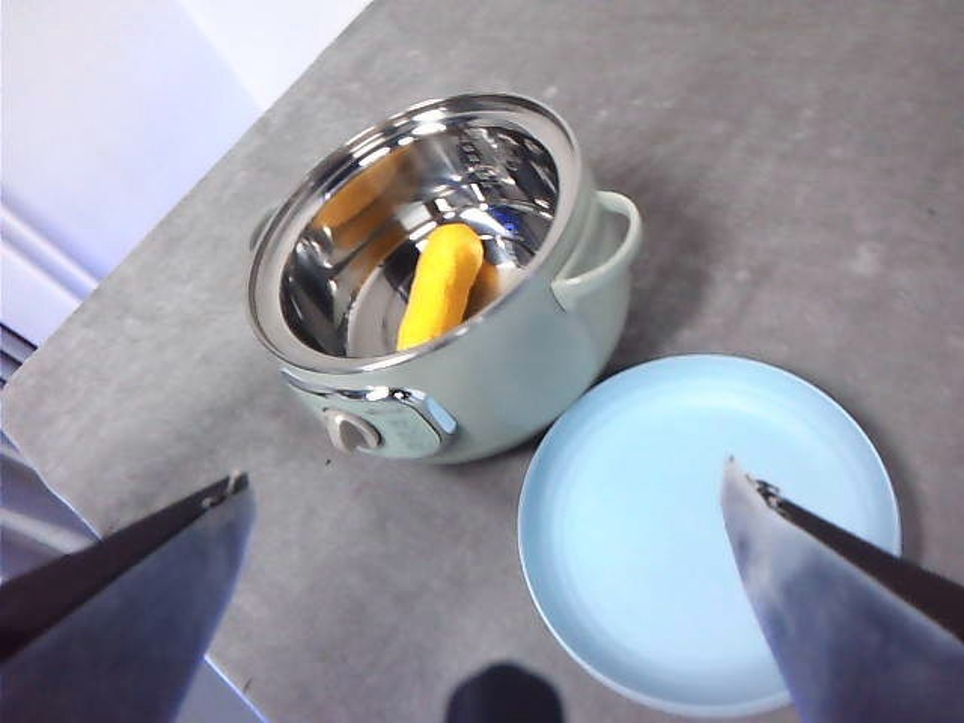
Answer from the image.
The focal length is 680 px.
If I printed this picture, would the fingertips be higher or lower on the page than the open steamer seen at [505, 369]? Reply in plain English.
The fingertips are lower in the picture.
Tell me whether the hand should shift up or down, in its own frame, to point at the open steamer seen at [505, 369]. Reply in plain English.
Shift down.
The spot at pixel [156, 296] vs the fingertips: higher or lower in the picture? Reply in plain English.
In the picture, the spot at pixel [156, 296] appears higher than the fingertips.
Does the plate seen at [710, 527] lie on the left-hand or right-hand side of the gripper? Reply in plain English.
Confirmed: right.
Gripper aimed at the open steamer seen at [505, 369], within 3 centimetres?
No.
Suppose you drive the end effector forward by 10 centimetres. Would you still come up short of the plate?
Yes.
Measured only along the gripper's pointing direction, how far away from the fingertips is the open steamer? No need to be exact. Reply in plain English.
25 centimetres forward.
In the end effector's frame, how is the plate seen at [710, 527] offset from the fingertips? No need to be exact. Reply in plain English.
The gripper should go 12 centimetres right, 16 centimetres down and 21 centimetres forward.
